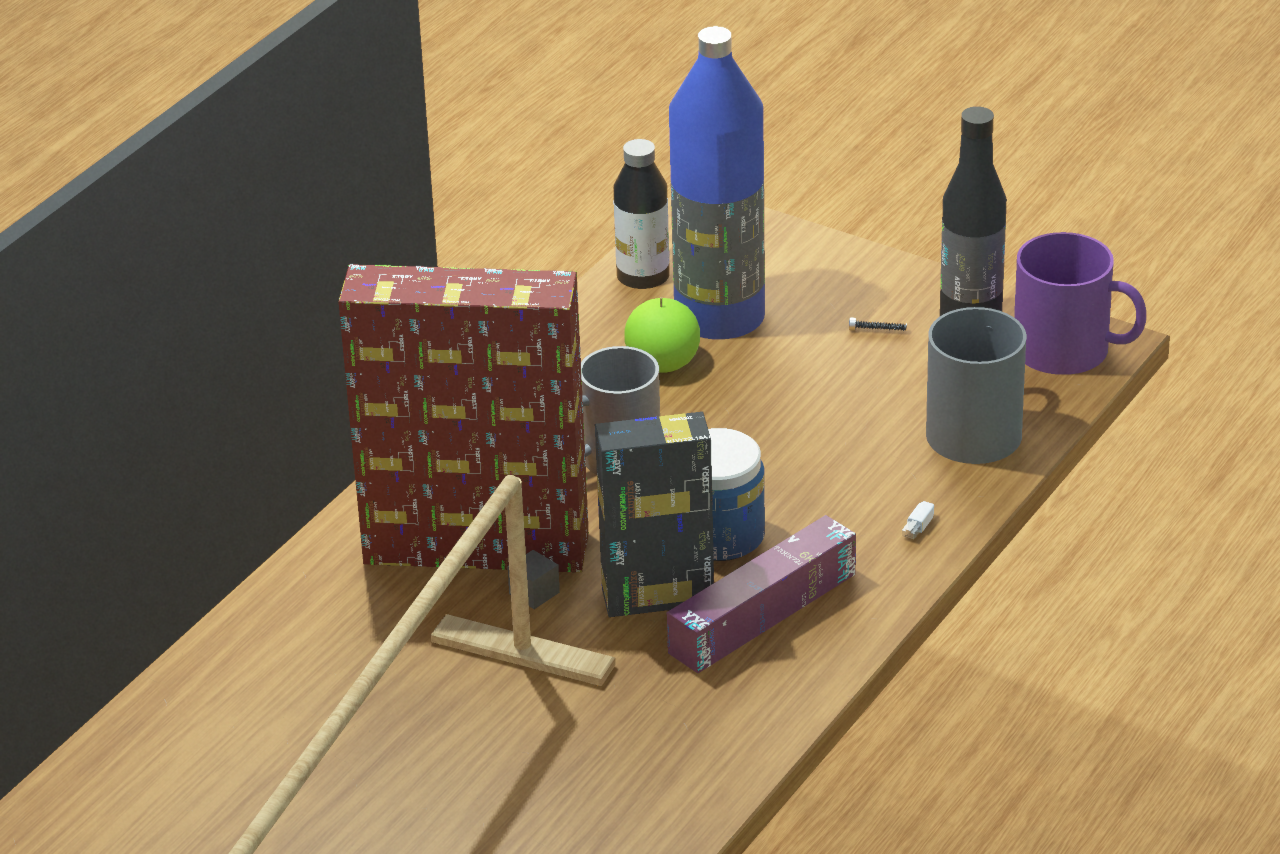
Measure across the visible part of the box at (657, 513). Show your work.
Physical span: about 9.7 cm
Endpoints: (599, 516), (712, 511)
Span in the image = sqrt((712 - 599)^2 + (516 - 511)^2) = 113 px
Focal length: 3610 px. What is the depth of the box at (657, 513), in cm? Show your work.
Depth = focal length * physical span / span in the image = 3610 * 9.7 / 113 = 309.9 cm
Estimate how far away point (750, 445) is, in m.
3.161
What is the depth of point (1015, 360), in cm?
323.4
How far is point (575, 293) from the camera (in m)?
3.047
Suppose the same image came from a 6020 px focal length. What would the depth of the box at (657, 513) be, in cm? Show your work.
Depth = focal length * physical span / span in the image = 6020 * 9.7 / 113 = 516.8 cm
